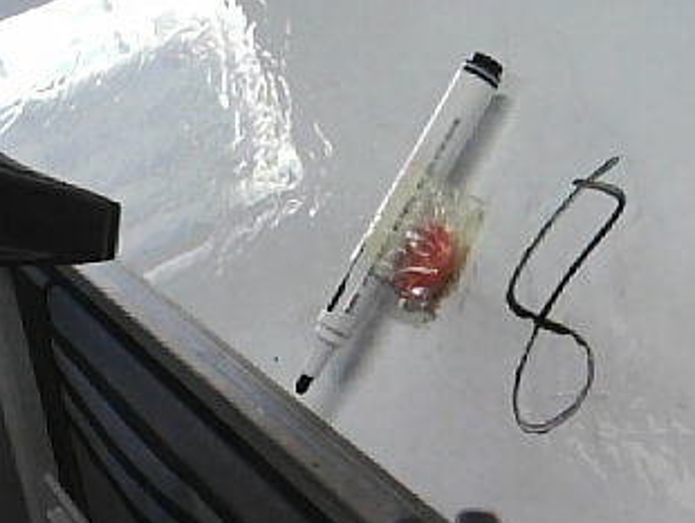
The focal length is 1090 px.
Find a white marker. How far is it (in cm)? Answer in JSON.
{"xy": [462, 106], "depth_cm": 39.2}
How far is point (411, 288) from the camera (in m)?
0.398
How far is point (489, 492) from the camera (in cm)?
34.9
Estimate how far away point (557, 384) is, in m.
0.345
